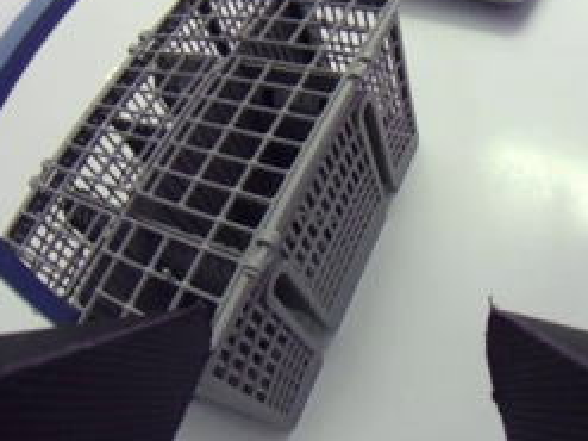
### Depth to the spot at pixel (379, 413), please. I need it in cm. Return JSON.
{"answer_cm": 27.5}

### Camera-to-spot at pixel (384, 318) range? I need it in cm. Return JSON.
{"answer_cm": 30.2}

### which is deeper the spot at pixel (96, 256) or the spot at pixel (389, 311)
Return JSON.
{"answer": "spot at pixel (389, 311)"}

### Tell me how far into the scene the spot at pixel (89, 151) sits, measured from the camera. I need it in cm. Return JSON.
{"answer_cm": 27.2}

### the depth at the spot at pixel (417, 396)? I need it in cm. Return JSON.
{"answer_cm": 27.3}

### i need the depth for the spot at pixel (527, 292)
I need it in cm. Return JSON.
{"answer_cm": 28.2}

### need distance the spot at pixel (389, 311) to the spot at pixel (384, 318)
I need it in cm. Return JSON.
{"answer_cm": 0.5}

